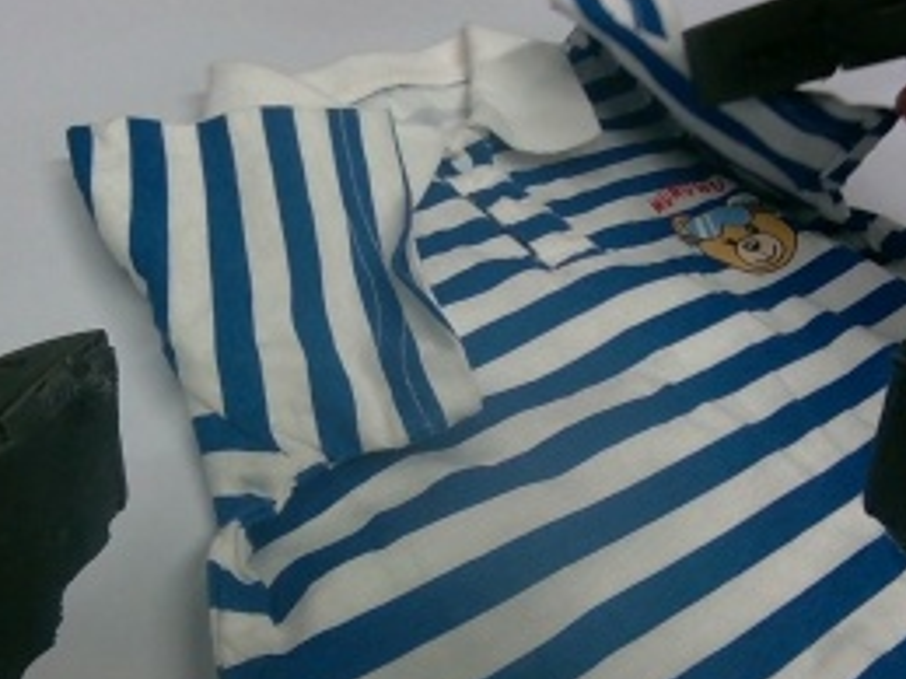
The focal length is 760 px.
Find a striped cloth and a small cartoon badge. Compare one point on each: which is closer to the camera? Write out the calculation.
Striped cloth: pixel (533, 379), depth ≈ 18.5 cm
Small cartoon badge: pixel (739, 232), depth ≈ 24.3 cm
Comparison: 18.5 < 24.3
Closer: striped cloth
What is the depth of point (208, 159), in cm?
20.3
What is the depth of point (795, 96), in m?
0.232
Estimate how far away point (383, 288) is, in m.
0.186
